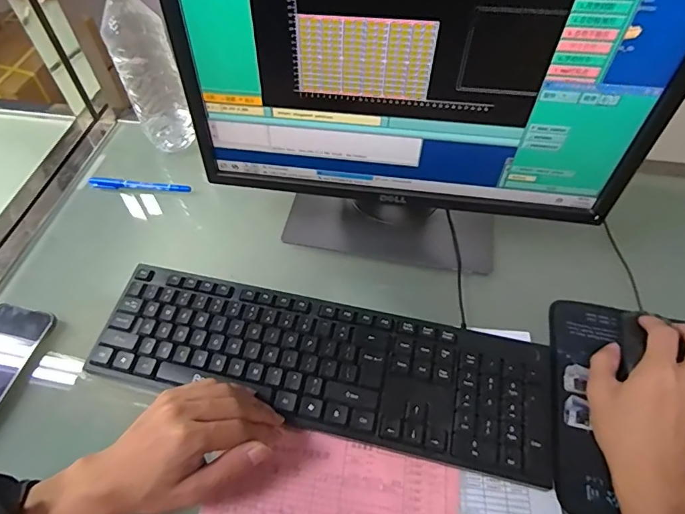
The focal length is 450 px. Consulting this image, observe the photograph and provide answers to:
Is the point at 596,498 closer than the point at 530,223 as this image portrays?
Yes

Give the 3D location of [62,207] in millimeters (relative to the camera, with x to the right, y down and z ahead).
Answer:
(-372, -66, 568)

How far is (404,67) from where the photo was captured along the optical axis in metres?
0.362

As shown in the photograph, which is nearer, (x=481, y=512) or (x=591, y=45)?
(x=591, y=45)

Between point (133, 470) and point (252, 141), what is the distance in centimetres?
30.3

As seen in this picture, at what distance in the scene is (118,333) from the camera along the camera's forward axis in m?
0.438

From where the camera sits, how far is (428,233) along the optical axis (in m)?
0.529

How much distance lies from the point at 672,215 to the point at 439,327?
356mm

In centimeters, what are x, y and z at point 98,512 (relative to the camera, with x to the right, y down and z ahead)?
(-17.7, 18.5, 31.2)

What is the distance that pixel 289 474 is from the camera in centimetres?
38.5

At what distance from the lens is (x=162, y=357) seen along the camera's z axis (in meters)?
0.425

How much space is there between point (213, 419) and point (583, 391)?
33.4 cm

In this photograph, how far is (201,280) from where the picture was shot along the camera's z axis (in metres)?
0.471

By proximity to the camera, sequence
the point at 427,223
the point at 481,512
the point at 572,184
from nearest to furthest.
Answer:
1. the point at 481,512
2. the point at 572,184
3. the point at 427,223

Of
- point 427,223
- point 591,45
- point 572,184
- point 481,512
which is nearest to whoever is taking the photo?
point 591,45

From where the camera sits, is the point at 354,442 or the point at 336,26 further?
the point at 354,442

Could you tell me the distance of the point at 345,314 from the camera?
1.474ft

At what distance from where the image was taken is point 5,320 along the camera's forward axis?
464 millimetres

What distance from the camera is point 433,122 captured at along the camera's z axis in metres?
0.395

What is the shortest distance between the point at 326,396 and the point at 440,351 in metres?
0.116

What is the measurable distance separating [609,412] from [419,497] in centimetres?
17.4

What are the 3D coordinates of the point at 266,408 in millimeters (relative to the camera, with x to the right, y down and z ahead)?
(-66, 130, 380)

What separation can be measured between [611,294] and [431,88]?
32.1cm
